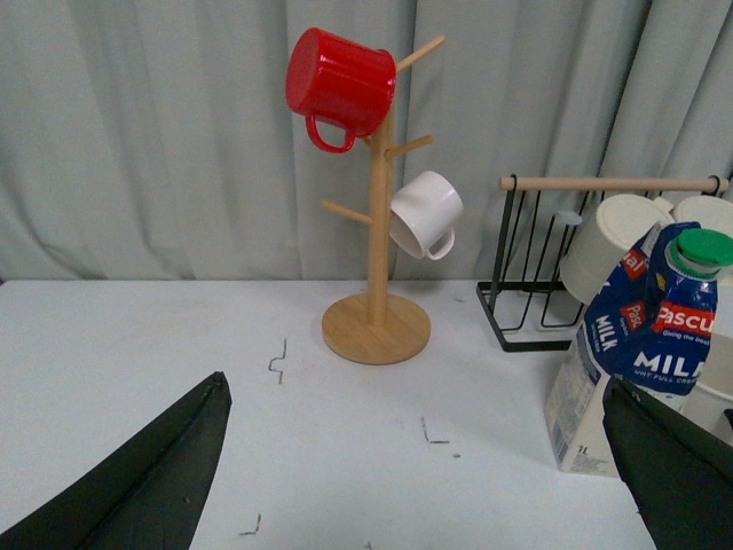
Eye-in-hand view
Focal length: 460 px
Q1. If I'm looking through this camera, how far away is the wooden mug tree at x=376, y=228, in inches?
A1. Roughly 18.1 in.

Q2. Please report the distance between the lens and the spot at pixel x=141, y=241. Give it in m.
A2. It's roughly 0.578 m from the lens.

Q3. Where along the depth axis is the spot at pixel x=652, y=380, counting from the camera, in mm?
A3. That's 297 mm.

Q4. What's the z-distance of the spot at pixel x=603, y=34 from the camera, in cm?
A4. Looks like 45.6 cm.

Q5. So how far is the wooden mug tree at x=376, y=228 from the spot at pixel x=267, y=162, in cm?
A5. My estimate is 16.0 cm.

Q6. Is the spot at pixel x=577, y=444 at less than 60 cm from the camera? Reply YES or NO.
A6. YES

